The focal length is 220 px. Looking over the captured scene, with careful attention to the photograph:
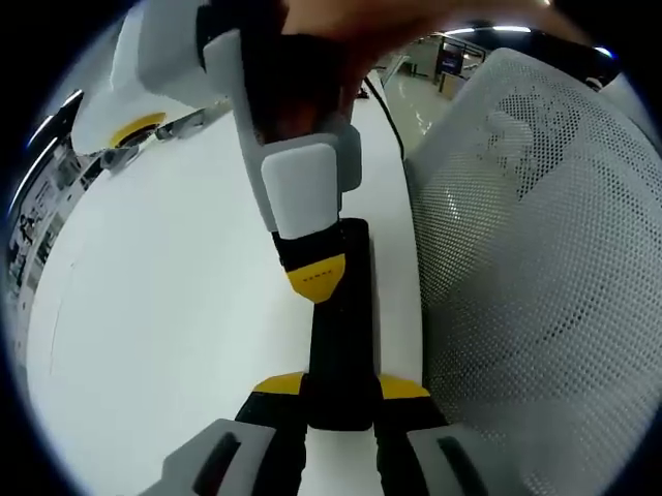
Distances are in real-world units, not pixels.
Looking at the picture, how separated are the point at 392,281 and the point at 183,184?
30.4 cm

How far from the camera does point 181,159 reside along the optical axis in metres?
0.286

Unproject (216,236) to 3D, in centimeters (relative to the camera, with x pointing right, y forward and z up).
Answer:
(-11.9, 18.2, 2.7)

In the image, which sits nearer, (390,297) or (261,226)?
(390,297)

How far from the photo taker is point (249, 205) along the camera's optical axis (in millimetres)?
203

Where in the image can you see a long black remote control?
(342, 342)

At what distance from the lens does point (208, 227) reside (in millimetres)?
188

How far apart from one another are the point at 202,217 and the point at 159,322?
119mm

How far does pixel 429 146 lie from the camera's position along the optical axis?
0.198 meters

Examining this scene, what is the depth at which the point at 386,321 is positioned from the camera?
14.1 cm

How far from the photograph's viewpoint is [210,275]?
0.159 meters

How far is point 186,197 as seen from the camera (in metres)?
0.218

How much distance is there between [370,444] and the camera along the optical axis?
0.096 meters

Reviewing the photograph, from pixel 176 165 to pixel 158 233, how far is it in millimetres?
181

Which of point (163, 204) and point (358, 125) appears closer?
point (163, 204)

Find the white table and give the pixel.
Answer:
(155, 309)

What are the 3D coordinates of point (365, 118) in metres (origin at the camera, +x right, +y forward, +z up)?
(0.042, 0.337, 0.271)

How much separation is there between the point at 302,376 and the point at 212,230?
0.546 ft

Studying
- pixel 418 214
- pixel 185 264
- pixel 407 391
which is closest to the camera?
pixel 407 391
